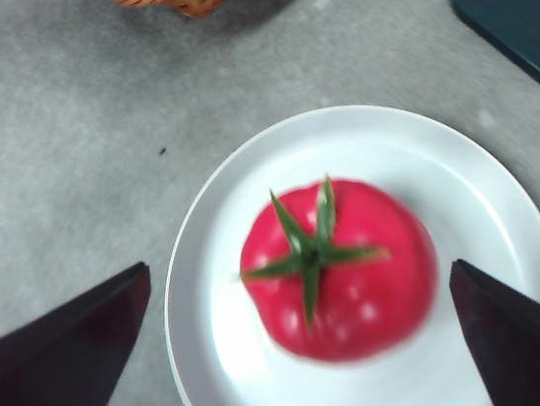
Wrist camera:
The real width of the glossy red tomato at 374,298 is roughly 7.5 centimetres.
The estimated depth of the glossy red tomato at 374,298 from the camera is 16.2 centimetres.
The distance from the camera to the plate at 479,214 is 21.8 centimetres.
